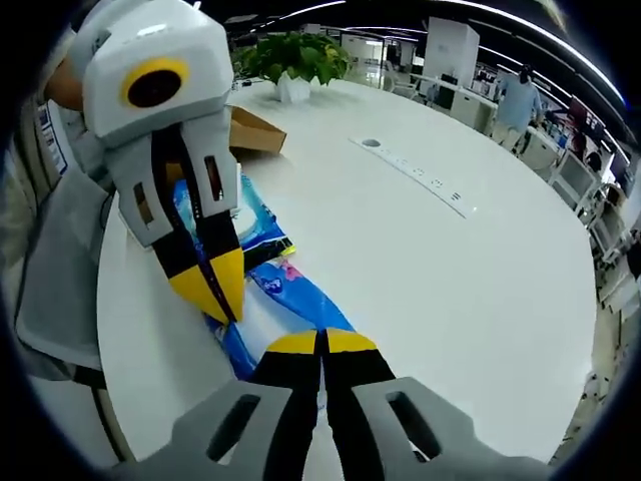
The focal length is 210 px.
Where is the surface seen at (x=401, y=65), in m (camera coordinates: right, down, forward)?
(2.091, -4.503, 3.899)

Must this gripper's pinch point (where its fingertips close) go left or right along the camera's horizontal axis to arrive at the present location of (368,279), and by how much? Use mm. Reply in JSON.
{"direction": "right", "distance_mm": 37}

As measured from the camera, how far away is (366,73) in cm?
411.5

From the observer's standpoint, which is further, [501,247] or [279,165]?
[279,165]

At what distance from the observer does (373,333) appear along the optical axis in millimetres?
178

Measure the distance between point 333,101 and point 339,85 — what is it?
38.3 centimetres

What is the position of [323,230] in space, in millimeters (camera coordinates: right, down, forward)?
(2, -7, 258)

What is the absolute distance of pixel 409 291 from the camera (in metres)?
0.205

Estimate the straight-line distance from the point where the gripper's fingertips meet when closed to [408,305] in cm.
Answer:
10.3

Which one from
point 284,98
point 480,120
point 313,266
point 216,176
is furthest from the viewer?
point 480,120

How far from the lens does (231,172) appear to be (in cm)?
10.9

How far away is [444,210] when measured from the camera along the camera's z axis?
0.284 metres

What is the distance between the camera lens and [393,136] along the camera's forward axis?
0.450 m

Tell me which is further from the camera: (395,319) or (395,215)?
(395,215)

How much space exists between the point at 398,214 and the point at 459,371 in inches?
8.37

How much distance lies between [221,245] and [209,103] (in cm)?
7.6

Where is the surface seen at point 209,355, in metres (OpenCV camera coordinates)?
(-0.108, 0.114, 0.159)

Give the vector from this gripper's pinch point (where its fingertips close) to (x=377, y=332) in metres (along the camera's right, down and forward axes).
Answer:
(0.041, 0.034, 0.051)

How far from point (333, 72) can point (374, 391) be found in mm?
767

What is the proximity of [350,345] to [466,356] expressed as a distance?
167 millimetres

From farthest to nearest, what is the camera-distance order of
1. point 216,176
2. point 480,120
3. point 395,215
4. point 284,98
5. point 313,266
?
point 480,120
point 284,98
point 395,215
point 313,266
point 216,176

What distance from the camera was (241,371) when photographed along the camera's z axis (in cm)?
10.9

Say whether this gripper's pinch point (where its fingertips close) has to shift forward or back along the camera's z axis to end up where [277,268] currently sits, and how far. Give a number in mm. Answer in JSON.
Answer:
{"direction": "forward", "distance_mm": 47}

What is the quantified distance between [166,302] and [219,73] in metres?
0.237

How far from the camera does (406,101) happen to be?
73.1 centimetres

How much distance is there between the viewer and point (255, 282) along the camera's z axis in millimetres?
157

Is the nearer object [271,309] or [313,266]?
[271,309]
